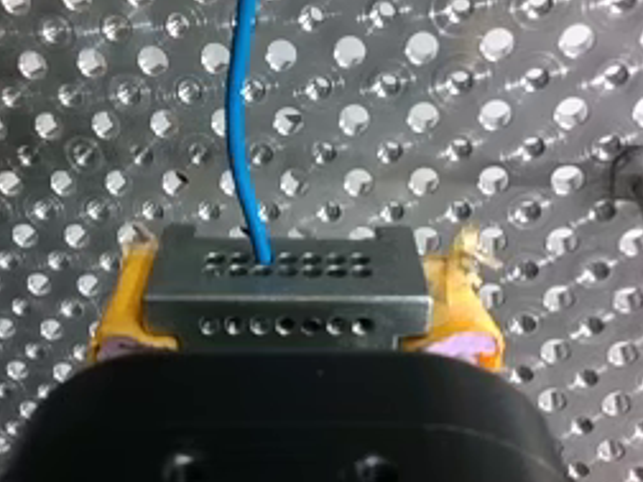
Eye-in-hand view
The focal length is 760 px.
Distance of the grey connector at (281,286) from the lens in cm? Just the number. 11.5
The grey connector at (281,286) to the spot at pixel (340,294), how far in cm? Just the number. 0.9
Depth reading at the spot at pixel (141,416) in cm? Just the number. 7.7
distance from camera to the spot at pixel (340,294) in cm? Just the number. 11.3
